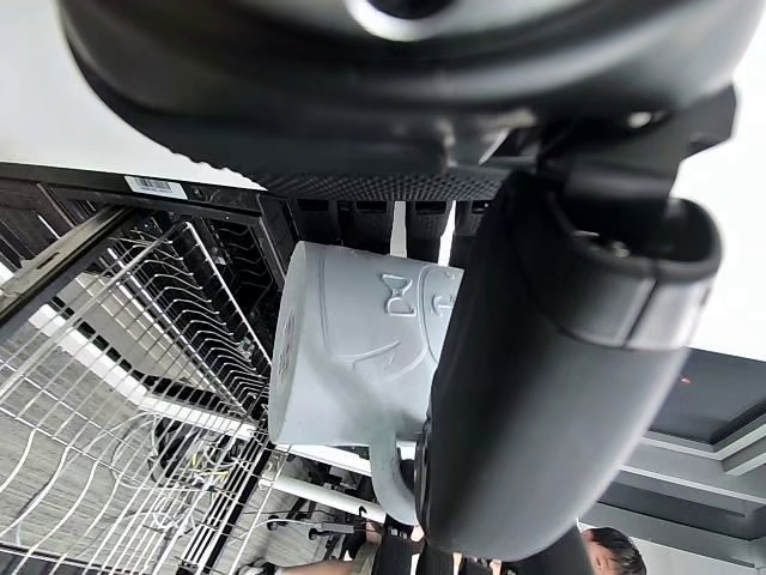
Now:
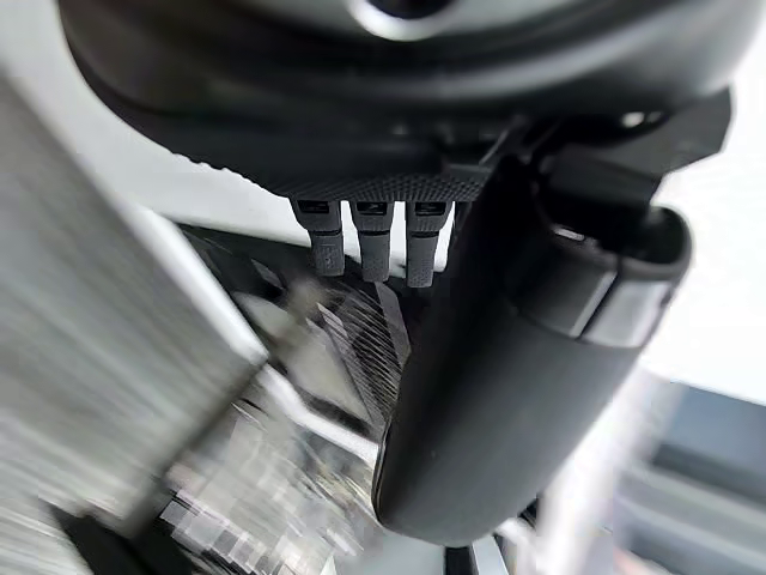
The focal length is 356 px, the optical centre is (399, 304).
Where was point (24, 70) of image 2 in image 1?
out of view
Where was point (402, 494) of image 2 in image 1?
on the gripper
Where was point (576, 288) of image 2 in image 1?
on the gripper
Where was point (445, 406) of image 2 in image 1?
on the gripper
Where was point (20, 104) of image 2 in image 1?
out of view
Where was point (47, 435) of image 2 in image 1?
out of view
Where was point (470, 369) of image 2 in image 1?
on the gripper
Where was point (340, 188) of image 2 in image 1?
on the gripper
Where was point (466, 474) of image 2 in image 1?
on the gripper
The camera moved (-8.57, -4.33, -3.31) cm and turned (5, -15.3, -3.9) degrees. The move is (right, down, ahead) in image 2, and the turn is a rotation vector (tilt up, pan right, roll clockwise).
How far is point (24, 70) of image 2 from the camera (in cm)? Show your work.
Match in image 1: out of view, so can't triangulate
Depth by eye ~ 44.1 cm
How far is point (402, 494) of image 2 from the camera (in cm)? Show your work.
Match in image 1: it moves with the camera, so can't triangulate
Depth by eye ~ 7.2 cm
